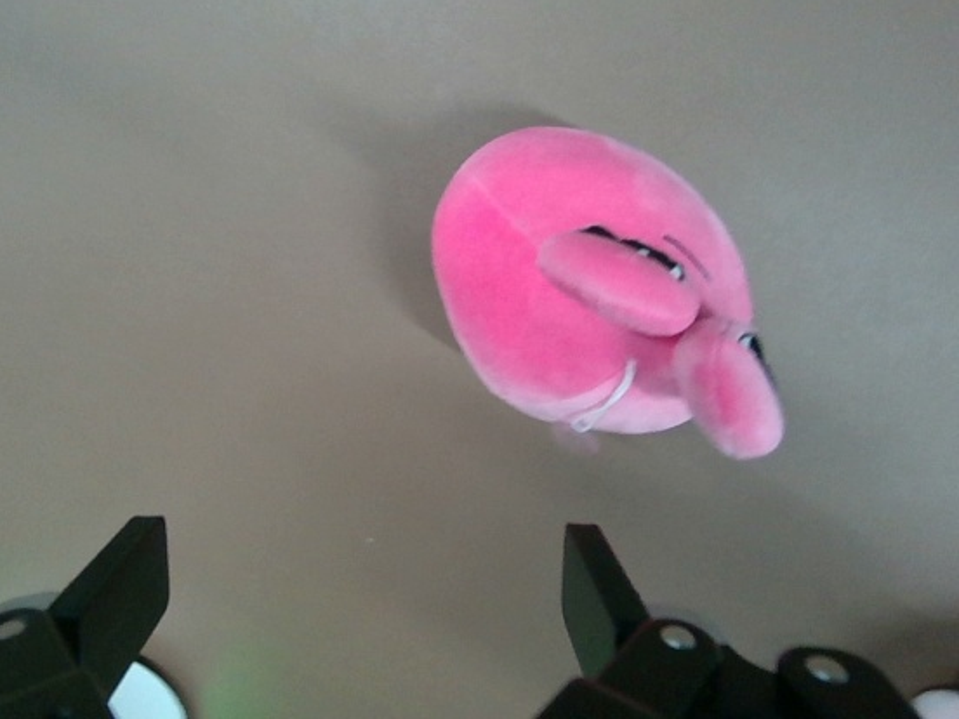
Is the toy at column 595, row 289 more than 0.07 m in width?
yep

